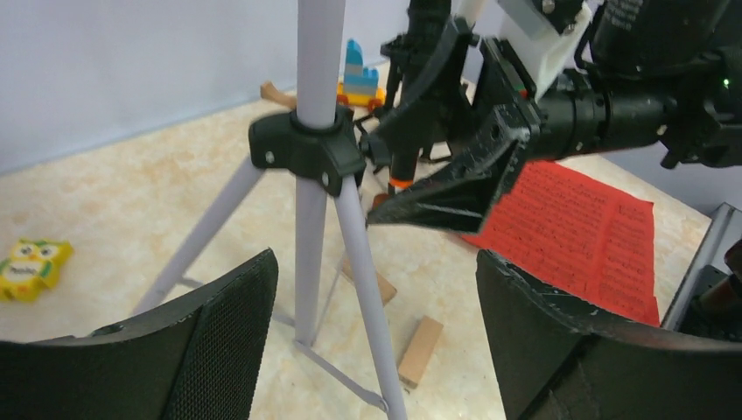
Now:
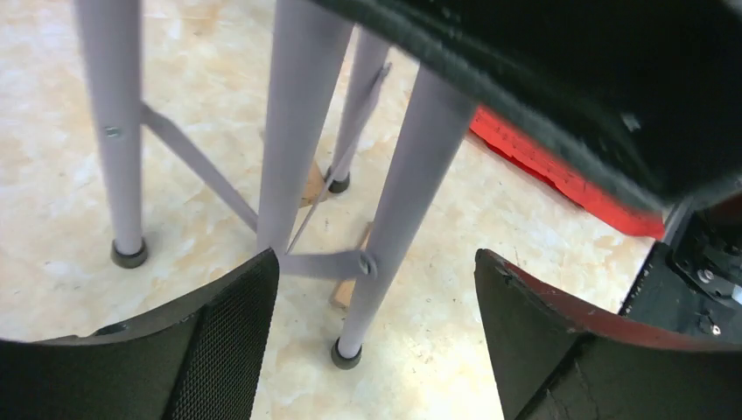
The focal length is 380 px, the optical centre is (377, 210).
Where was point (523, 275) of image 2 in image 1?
on the gripper
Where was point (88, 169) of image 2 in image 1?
hidden
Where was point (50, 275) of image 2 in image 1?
hidden
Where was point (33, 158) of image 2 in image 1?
hidden
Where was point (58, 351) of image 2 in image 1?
on the gripper
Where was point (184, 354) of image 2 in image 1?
on the gripper
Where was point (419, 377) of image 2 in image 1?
out of view
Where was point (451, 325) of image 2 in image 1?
[483, 396]
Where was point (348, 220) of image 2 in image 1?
[403, 319]
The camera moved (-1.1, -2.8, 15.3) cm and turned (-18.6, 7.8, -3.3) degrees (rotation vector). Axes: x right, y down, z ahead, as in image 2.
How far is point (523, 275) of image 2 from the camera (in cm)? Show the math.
In image 1: it moves with the camera, so can't triangulate
Depth by eye ≈ 11.4 cm
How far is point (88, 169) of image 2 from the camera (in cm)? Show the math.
In image 1: hidden, so can't triangulate
Depth by eye ≈ 25.9 cm
